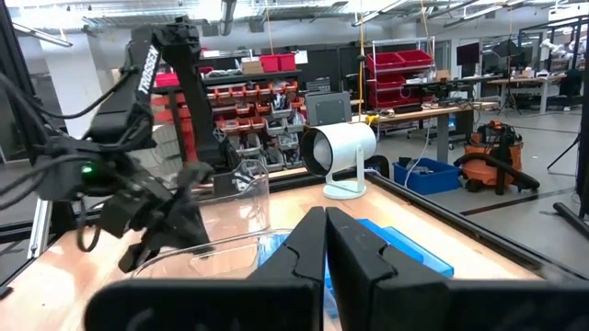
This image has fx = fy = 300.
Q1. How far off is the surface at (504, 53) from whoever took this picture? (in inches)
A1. Looks like 172.7 inches.

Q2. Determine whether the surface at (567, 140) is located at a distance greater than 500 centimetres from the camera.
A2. No.

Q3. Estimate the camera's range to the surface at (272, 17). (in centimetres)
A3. Roughly 452.5 centimetres from the viewpoint.

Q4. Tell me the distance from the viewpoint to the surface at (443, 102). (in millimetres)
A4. Roughly 2798 millimetres from the viewpoint.

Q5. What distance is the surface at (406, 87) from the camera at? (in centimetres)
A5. Its depth is about 324.6 centimetres.

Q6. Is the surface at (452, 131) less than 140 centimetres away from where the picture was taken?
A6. No.

